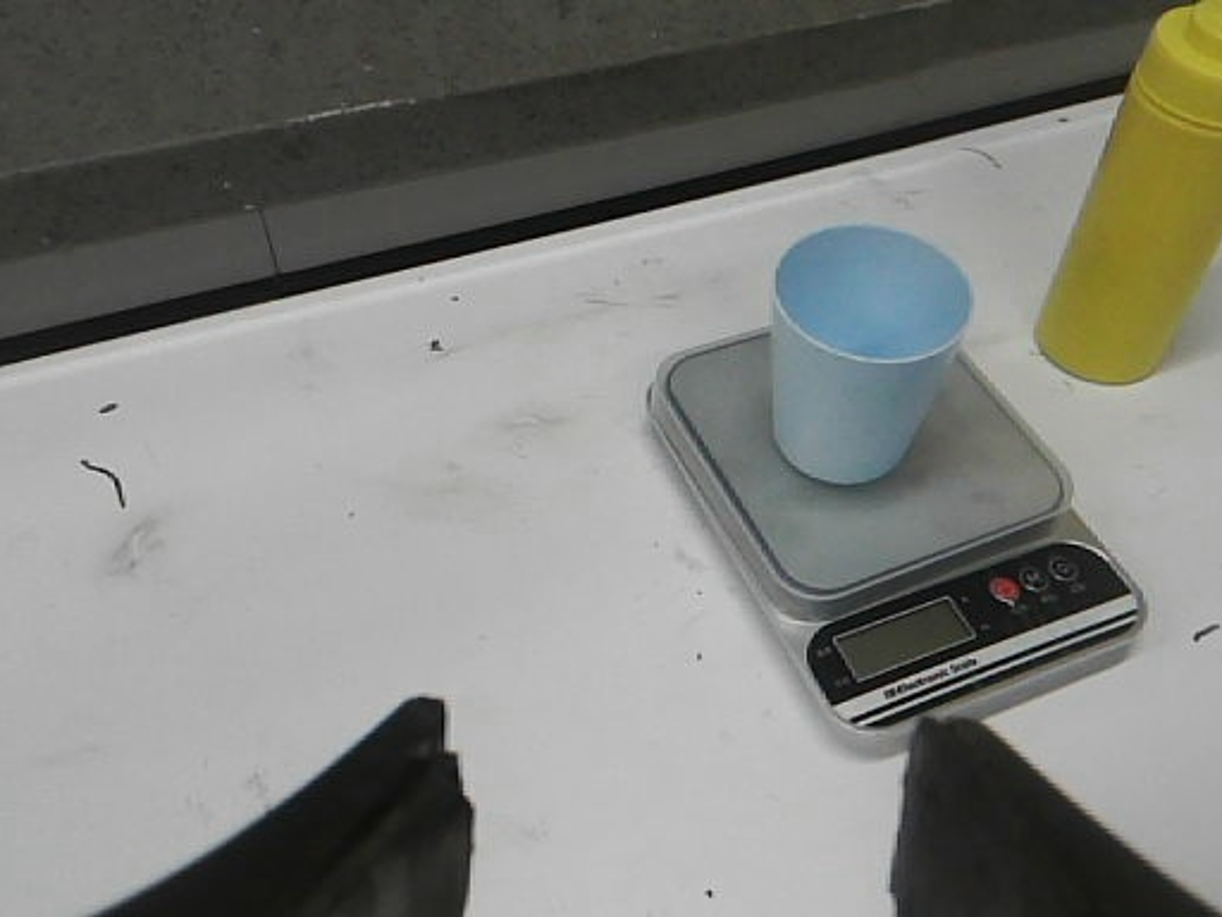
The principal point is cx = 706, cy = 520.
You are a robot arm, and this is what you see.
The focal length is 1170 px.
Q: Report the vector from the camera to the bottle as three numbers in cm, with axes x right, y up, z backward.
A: 20.0, 17.3, -46.2
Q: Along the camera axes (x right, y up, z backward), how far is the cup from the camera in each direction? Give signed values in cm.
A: 6.7, 8.7, -47.1
